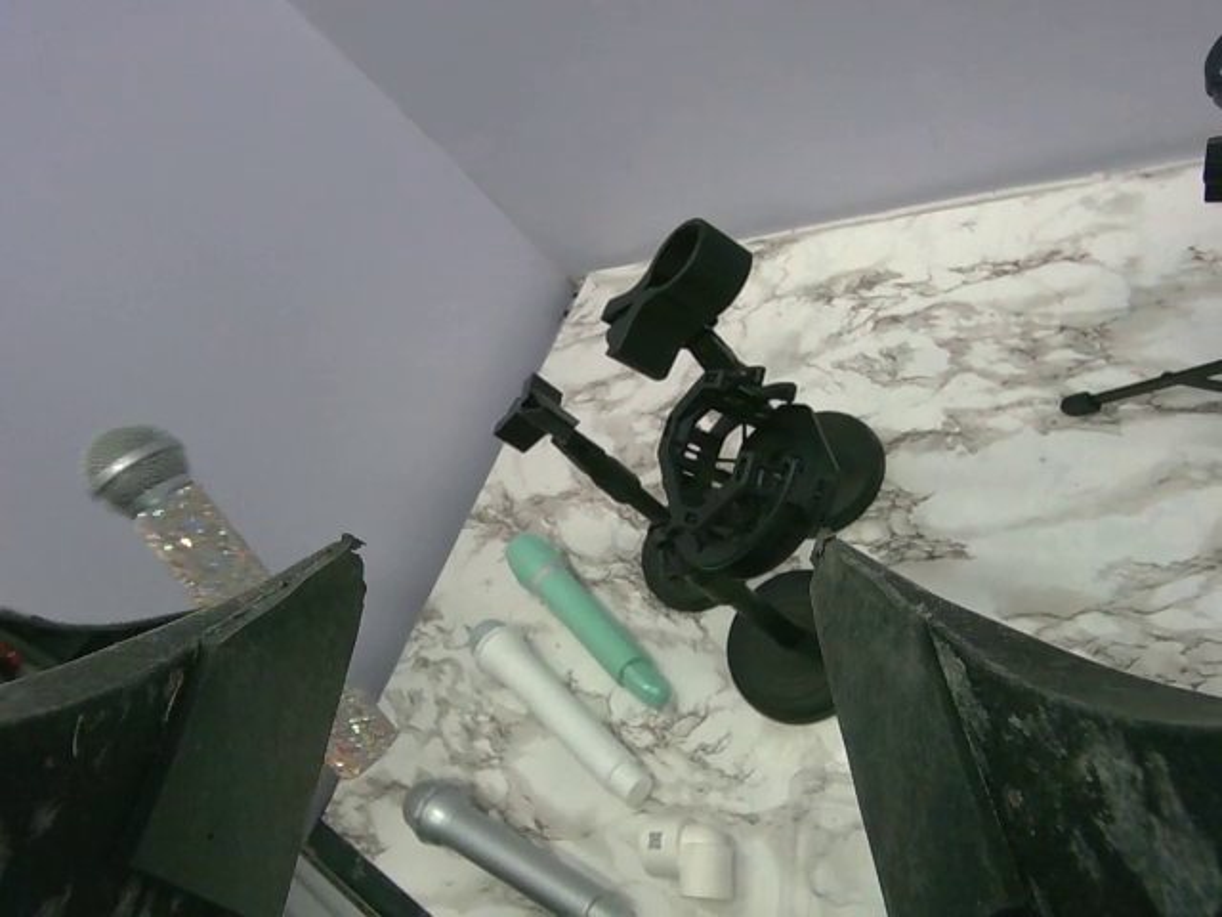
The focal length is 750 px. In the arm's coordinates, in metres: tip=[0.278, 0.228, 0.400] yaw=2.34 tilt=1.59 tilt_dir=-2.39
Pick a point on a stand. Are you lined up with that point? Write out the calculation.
Stand: at (736, 480)
Where the gripper would land if it went straight down: (1041, 895)
Error right in the picture ≈ -0.029 m
Error up in the picture ≈ 0.131 m
Picture right, in the arm's axes = (cos(yaw), sin(yaw)) = (cos(2.34), sin(2.34)) = (-0.696, 0.718)
Picture up, in the arm's axes = (-sin(yaw), cos(yaw)) = (-0.718, -0.696)
Move = error right · picture right + error up · picture up = -0.029 · (-0.696, 0.718) + 0.131 · (-0.718, -0.696) = (-0.074, -0.112) m
New position = tip + move = (0.278, 0.228) + (-0.074, -0.112) = (0.204, 0.116) m
Distance to move = √((-0.074)² + (-0.112)²) = 0.134 m
Lined up (within 0.02 m)? 0.134 ≥ 0.02, so no
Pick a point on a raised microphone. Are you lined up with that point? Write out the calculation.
Raised microphone: at (182, 526)
Where the gripper would land if it went straight down: (1041, 895)
Error right in the picture ≈ -0.295 m
Error up in the picture ≈ 0.154 m
Picture right, in the arm's axes = (cos(yaw), sin(yaw)) = (cos(2.34), sin(2.34)) = (-0.696, 0.718)
Picture up, in the arm's axes = (-sin(yaw), cos(yaw)) = (-0.718, -0.696)
Move = error right · picture right + error up · picture up = -0.295 · (-0.696, 0.718) + 0.154 · (-0.718, -0.696) = (0.095, -0.319) m
New position = tip + move = (0.278, 0.228) + (0.095, -0.319) = (0.373, -0.091) m
Distance to move = √(0.095² + (-0.319)²) = 0.333 m
Lined up (within 0.02 m)? 0.333 ≥ 0.02, so no
